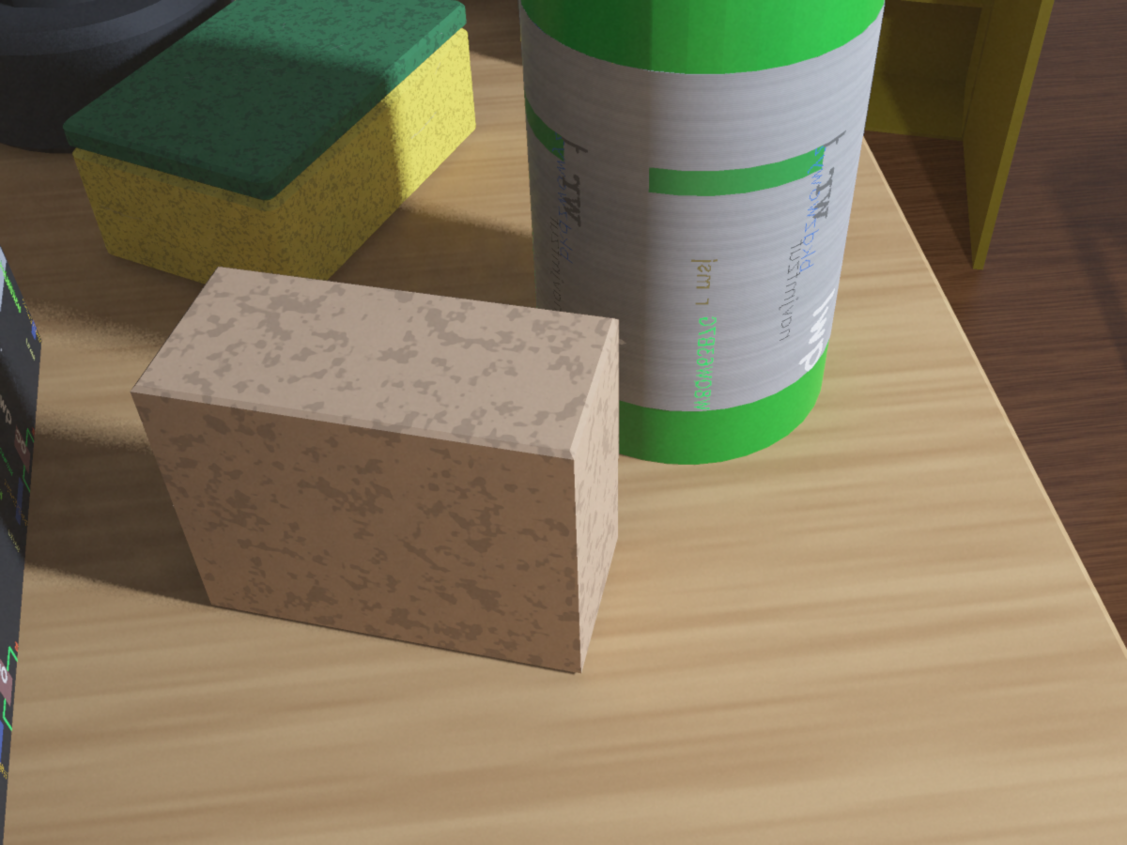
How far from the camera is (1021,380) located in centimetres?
161.5

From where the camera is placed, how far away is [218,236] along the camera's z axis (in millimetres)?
273

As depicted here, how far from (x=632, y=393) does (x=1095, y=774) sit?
0.102 meters

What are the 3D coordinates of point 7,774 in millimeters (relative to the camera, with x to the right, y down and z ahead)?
(-90, 57, 199)

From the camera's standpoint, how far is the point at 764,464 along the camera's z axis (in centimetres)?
24.4

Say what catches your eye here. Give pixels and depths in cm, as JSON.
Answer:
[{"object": "box", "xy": [393, 461], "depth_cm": 18.2}]

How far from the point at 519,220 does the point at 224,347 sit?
12.8 centimetres

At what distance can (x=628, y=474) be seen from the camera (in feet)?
0.798

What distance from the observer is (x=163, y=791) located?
19.8 cm

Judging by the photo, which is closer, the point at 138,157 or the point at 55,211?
the point at 138,157

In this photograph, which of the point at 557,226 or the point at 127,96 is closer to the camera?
the point at 557,226

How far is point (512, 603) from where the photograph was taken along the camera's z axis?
200 millimetres

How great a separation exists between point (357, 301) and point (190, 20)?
16.7cm

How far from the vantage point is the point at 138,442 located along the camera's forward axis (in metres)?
0.254

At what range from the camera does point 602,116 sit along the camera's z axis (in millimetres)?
195

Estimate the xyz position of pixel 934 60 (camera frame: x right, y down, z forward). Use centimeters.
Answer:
(64.1, -62.6, 213.1)

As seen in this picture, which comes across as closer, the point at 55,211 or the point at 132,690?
the point at 132,690

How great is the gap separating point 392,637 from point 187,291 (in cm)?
11.6
